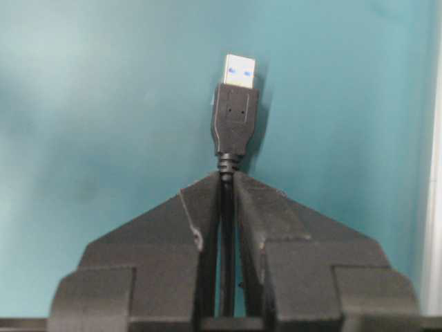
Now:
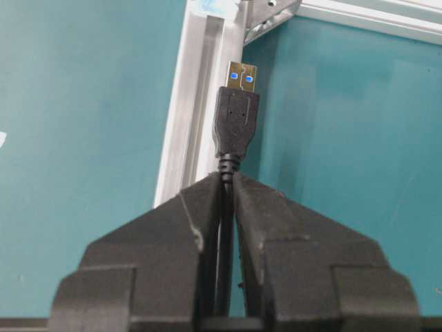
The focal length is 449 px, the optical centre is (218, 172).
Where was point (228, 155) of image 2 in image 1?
moved
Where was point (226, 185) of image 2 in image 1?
moved
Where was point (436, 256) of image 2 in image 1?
out of view
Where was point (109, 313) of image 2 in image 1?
on the gripper
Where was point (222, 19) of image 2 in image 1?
out of view
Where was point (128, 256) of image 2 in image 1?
on the gripper
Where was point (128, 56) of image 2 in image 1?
out of view
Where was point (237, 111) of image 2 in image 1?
moved
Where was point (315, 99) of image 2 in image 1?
out of view
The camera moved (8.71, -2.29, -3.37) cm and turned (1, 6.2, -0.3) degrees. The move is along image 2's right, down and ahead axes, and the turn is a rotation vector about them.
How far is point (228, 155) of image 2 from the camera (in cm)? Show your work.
In image 1: it moved, so can't triangulate
Depth by eye ≈ 16.0 cm
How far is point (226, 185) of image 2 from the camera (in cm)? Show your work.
In image 1: it moved, so can't triangulate
Depth by eye ≈ 15.7 cm
